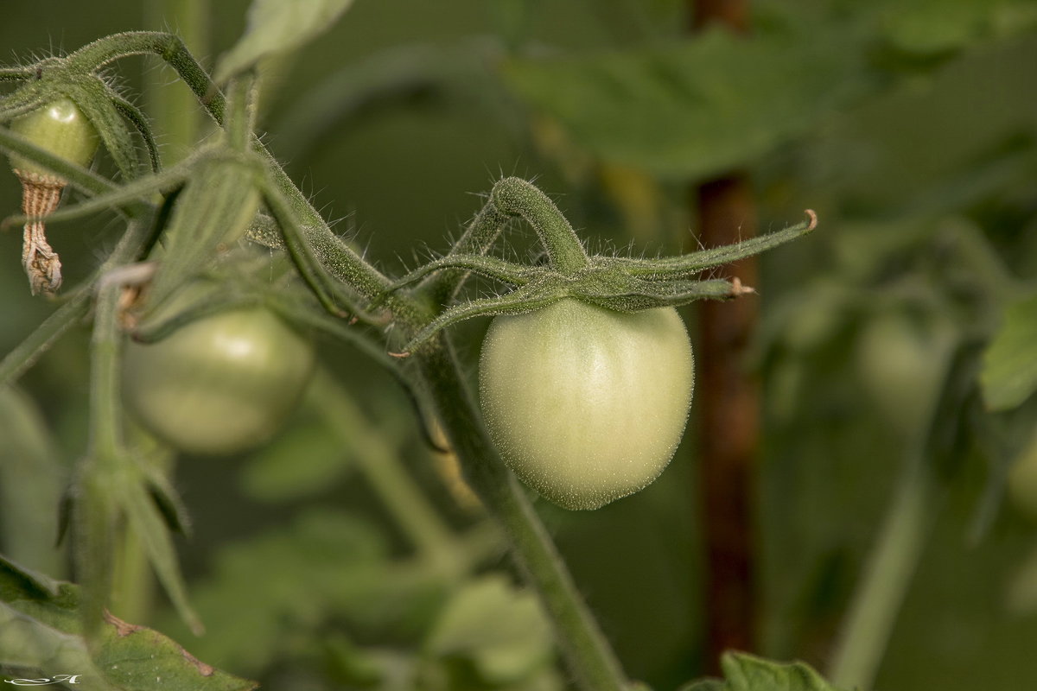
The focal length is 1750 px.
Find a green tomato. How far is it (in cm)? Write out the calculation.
Location: (587, 398)
Edges: (483, 406), (690, 389)
Apparent size = √((690 − 483)² + (406 − 389)²) = 208 px
Physical size ≈ 2.6 cm
Depth = focal length × physical size / apparent size = 1750 × 2.6 / 208 = 21.9 cm
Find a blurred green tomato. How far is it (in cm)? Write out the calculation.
Location: (219, 381)
Edges: (128, 402), (312, 358)
Apparent size = √((312 − 128)² + (402 − 358)²) = 189 px
Physical size ≈ 2.9 cm
Depth = focal length × physical size / apparent size = 1750 × 2.9 / 189 = 26.9 cm
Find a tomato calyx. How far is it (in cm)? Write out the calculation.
Location: (582, 270)
Edges: (387, 292), (816, 224)
Apparent size = √((816 − 387)² + (292 − 224)²) = 434 px
Physical size ≈ 5.4 cm
Depth = focal length × physical size / apparent size = 1750 × 5.4 / 434 = 21.8 cm
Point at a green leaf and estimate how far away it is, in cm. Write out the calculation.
Location: (691, 98)
Edges: (520, 95), (862, 83)
Apparent size = √((862 − 520)² + (95 − 83)²) = 342 px
Physical size ≈ 6.0 cm
Depth = focal length × physical size / apparent size = 1750 × 6.0 / 342 = 30.7 cm
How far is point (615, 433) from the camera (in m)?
0.219
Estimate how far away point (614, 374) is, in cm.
21.9
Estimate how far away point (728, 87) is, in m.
0.310
